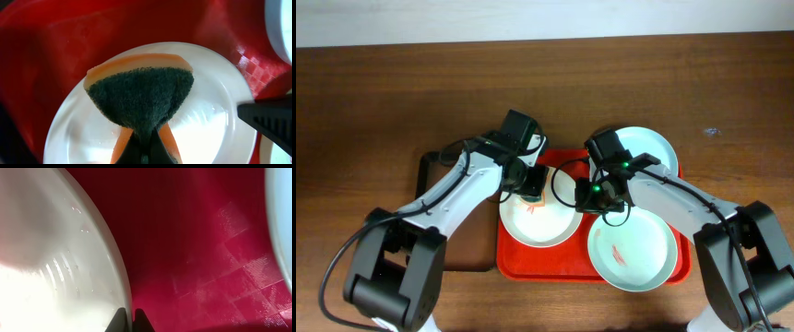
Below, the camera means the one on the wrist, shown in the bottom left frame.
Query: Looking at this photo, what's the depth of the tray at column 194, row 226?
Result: 3.4 inches
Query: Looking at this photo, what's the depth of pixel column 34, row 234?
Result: 4.2 inches
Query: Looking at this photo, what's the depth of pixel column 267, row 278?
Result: 3.4 inches
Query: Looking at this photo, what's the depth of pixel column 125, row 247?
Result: 4.0 inches
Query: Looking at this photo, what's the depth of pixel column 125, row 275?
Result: 4.1 inches
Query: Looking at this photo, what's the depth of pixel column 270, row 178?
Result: 2.9 inches
